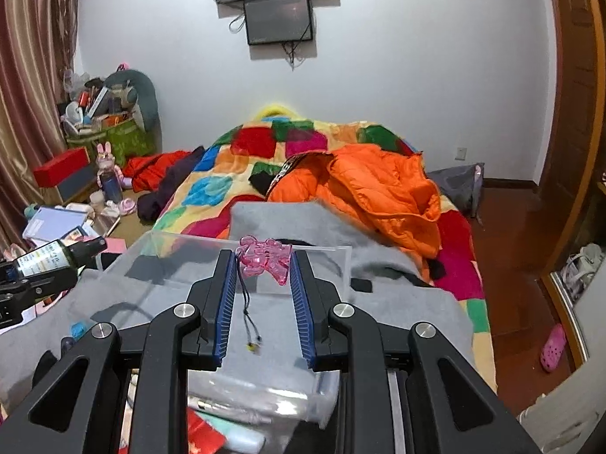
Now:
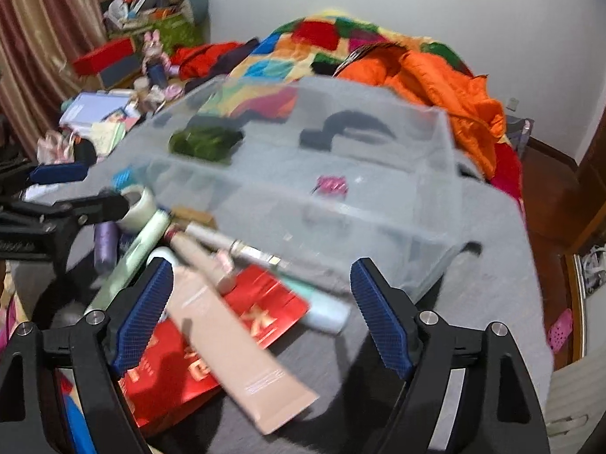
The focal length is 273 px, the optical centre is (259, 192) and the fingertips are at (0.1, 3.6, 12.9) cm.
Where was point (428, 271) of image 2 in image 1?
[326, 415]
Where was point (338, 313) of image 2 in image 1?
[256, 439]
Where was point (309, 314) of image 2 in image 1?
[230, 443]
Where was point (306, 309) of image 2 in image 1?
[227, 440]
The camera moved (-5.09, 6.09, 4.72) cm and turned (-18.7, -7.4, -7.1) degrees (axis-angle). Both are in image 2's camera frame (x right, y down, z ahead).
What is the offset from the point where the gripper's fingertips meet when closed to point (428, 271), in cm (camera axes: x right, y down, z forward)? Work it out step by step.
In image 1: (326, 415)
Lens distortion: too large to triangulate
Depth ≈ 12.9 cm
Right of the camera ≈ 9.7 cm
Down from the camera ≈ 4.5 cm
Offset = (right, down, depth) − fingertips = (9.7, 4.5, 12.9) − (0.1, 3.6, 12.9) = (9.6, 0.9, 0.0) cm
Is that point where the fingertips would close? no
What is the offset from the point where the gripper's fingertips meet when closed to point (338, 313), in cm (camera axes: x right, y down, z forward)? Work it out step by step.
In image 1: (256, 439)
Lens distortion: too large to triangulate
Depth ≈ 15.0 cm
Right of the camera ≈ 4.8 cm
Down from the camera ≈ 7.4 cm
Offset = (right, down, depth) − fingertips = (4.8, 7.4, 15.0) − (0.1, 3.6, 12.9) = (4.7, 3.8, 2.1) cm
Is that point where the fingertips would close? no
